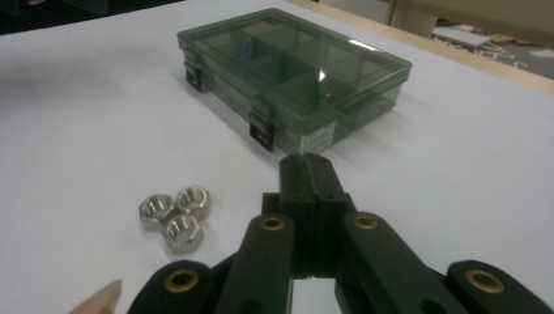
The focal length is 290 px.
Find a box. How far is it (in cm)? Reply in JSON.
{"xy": [309, 83], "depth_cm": 24.0}
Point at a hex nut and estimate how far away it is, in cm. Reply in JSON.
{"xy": [156, 209], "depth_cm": 18.0}
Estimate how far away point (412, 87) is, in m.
0.30
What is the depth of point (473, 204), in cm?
19.5
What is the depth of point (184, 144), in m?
0.23
